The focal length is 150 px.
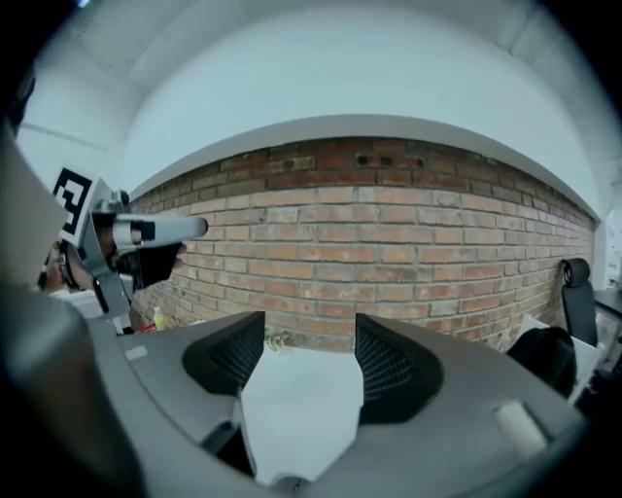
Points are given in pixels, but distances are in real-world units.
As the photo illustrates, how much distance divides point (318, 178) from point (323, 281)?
325 mm

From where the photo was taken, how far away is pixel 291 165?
46.3cm

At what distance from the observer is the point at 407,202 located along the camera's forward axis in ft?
1.277

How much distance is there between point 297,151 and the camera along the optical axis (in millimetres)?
457

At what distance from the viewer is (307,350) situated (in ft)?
1.459

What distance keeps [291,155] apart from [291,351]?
67.7 centimetres

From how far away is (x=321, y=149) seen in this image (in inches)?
17.33

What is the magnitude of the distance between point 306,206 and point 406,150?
38.3cm

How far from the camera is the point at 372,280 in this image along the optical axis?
0.413 meters

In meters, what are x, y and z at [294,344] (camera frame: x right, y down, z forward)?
(-0.059, 0.356, 0.462)

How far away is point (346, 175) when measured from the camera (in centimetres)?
42.6

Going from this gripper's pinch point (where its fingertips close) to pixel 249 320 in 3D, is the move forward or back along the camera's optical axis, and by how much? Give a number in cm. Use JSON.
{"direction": "back", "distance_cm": 3.3}

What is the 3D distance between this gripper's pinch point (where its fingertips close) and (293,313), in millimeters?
403

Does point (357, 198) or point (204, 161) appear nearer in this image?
point (357, 198)

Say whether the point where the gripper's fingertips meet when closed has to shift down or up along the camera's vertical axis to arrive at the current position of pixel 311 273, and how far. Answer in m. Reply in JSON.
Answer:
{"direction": "down", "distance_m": 0.038}

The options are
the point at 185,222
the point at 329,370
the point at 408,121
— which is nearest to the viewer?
the point at 185,222

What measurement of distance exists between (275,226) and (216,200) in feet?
0.996

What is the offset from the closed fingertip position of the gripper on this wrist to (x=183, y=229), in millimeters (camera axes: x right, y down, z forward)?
(-132, -70, 22)

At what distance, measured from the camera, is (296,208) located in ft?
1.512

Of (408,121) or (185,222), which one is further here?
(408,121)

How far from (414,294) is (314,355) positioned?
37.6 cm

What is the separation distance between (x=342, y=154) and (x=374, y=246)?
0.310 meters

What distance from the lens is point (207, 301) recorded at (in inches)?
21.51

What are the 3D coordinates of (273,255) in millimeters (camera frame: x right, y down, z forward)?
(-126, 35, 477)

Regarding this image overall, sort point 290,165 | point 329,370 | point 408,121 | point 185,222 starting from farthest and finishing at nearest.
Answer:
1. point 290,165
2. point 329,370
3. point 408,121
4. point 185,222

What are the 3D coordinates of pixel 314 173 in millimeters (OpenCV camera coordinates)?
(9, -229, 447)

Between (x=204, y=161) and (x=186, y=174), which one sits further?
(x=186, y=174)
